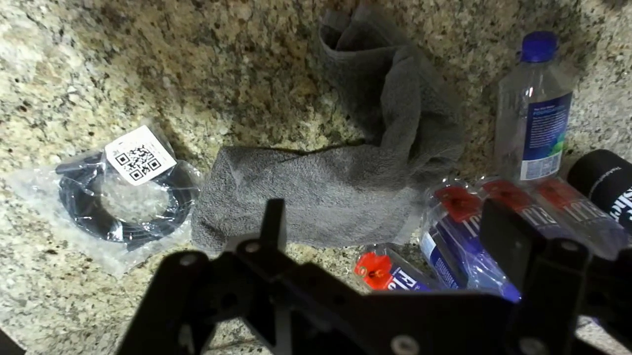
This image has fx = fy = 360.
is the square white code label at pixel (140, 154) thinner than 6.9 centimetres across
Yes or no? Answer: Yes
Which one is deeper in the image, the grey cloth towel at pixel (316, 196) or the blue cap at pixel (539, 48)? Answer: The farther one is the blue cap.
